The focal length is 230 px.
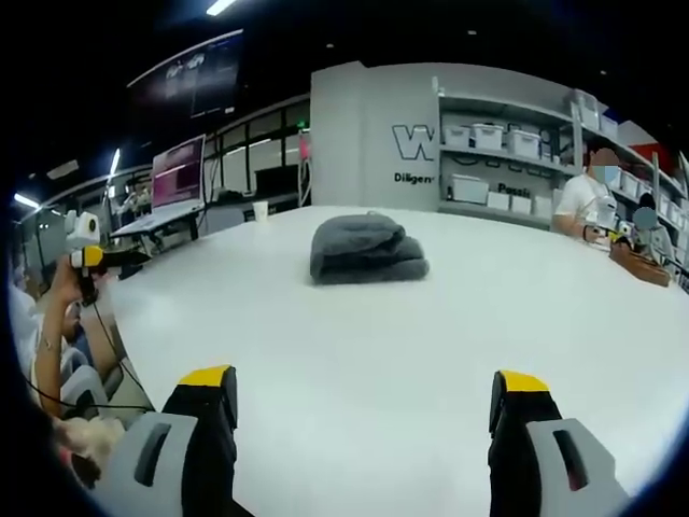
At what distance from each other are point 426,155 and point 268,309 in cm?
271.9

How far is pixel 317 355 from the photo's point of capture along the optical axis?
22.1 cm

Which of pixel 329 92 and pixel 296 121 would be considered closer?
pixel 329 92

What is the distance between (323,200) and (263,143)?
6.611ft

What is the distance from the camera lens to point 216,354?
8.19 inches

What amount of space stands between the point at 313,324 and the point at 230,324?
11.4 cm

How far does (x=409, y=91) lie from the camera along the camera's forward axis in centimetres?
214.5

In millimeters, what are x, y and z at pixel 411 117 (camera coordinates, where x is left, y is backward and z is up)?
(-681, -2290, 1838)

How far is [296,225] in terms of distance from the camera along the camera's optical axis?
0.84 m

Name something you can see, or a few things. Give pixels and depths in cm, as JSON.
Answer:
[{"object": "grey towel", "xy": [366, 250], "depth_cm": 36.4}]

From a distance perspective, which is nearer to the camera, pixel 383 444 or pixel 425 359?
pixel 383 444

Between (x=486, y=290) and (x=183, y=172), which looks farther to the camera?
(x=183, y=172)

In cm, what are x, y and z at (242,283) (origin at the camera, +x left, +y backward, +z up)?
(20.6, -37.8, -2.9)

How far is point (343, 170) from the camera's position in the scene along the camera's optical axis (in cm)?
275.6

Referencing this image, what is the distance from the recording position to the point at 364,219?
16.44 inches

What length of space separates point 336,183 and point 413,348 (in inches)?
114.08

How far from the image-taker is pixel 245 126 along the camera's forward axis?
3.54 m

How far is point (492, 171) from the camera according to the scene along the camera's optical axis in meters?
2.15
